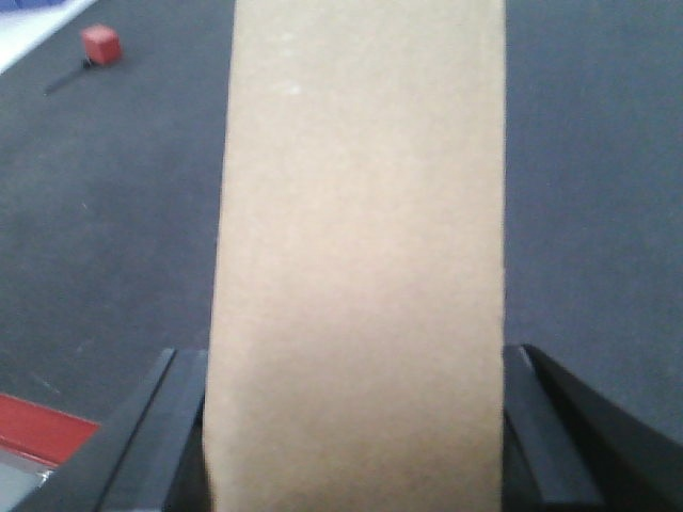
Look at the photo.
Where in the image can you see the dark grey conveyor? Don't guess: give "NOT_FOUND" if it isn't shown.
x=108, y=213
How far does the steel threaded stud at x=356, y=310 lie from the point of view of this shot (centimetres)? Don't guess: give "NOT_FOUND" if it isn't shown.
NOT_FOUND
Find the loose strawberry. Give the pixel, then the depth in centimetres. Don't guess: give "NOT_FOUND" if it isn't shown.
NOT_FOUND
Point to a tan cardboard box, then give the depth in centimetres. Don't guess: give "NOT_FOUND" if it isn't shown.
x=363, y=192, 8.1cm
